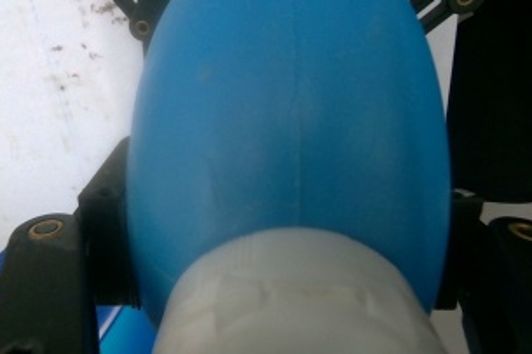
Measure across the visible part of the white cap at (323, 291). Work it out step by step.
Physical span ≈ 3.5 cm
Edge pixels: (173, 291), (412, 291)
Span in pixels = 412 − 173 = 239 px
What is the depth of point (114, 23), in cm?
28.1
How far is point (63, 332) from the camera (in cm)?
5.1
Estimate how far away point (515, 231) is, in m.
0.071
